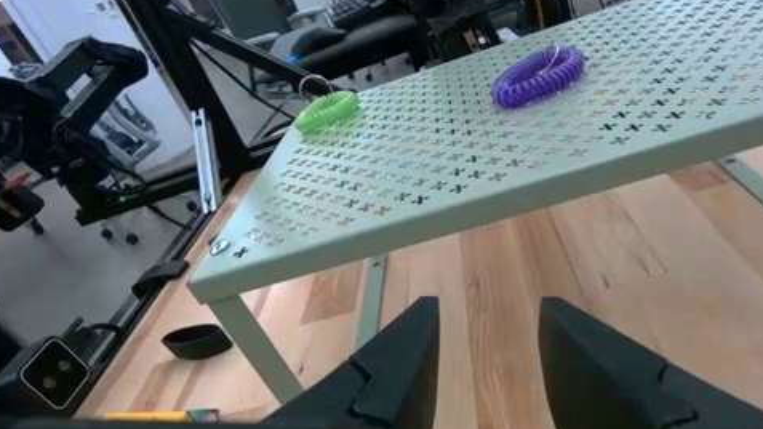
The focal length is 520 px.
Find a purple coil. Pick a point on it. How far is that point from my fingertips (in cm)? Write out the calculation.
Where the fingertips would meet: at (490, 316), depth ≈ 10.9 cm
Purple coil: at (547, 71), depth ≈ 26.7 cm
Forward = object depth - fingertip depth = 26.7 - 10.9 = 15.8 cm
Right of the fingertips ≈ 4.5 cm
Down from the fingertips ≈ -9.9 cm
Total distance = √(forward² + right² + down²) = √(15.8² + 4.5² + (-9.9)²) = 19.2 cm
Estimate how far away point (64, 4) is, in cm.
355.1
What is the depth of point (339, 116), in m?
0.339
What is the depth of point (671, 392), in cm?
6.6
